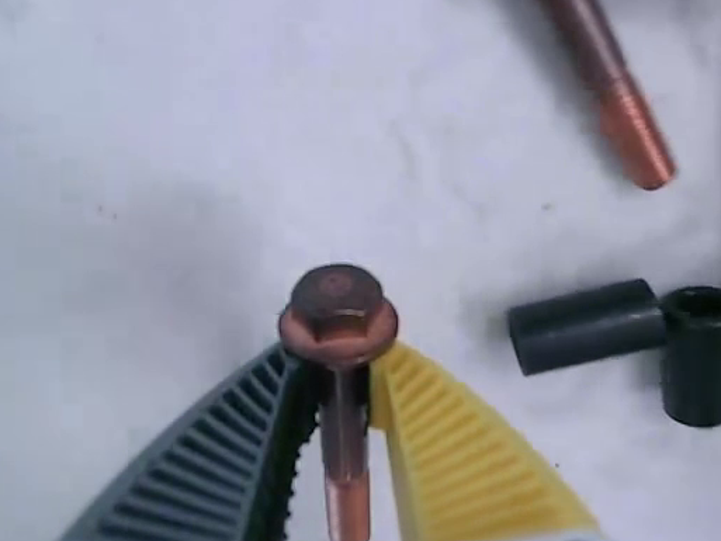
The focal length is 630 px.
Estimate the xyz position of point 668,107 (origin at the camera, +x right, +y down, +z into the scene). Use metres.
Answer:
(0.068, -0.036, 0.137)

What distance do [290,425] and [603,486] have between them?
126 millimetres

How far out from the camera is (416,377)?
0.372 ft

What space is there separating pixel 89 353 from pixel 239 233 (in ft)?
0.180

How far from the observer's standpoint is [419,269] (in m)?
0.157

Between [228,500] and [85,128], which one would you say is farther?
[85,128]

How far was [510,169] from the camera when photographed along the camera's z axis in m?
0.145

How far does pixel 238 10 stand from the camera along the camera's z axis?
12.9 centimetres

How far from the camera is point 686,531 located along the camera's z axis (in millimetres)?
199

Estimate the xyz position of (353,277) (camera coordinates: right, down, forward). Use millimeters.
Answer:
(-1, 1, 115)

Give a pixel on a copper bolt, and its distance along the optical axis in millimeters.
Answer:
[340,444], 122 millimeters

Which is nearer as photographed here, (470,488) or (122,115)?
(470,488)

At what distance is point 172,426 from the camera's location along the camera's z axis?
0.100 metres

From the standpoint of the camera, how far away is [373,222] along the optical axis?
0.498ft

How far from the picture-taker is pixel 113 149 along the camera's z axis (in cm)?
14.4

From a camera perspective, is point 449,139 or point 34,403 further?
point 34,403

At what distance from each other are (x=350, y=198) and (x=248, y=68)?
0.121ft

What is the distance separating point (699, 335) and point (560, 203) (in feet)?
0.147
